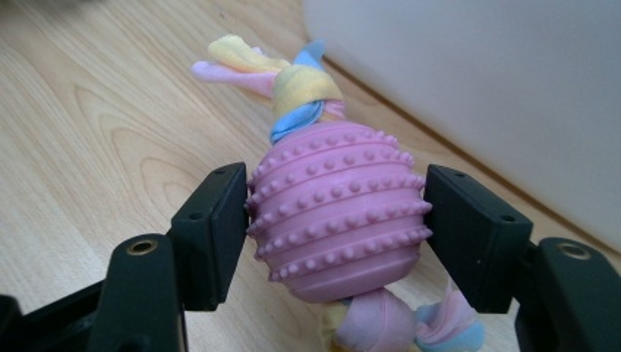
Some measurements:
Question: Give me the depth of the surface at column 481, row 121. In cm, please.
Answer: Estimated at 15.1 cm.

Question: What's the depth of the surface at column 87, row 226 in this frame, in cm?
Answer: The surface at column 87, row 226 sits about 16.1 cm away.

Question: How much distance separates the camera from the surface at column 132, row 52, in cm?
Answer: It's roughly 21.4 cm from the lens.

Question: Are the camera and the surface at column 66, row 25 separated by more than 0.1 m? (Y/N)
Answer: Y.

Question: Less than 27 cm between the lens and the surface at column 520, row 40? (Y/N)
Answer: Y.

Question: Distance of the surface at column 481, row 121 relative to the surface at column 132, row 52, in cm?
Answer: The distance is about 21.9 cm.

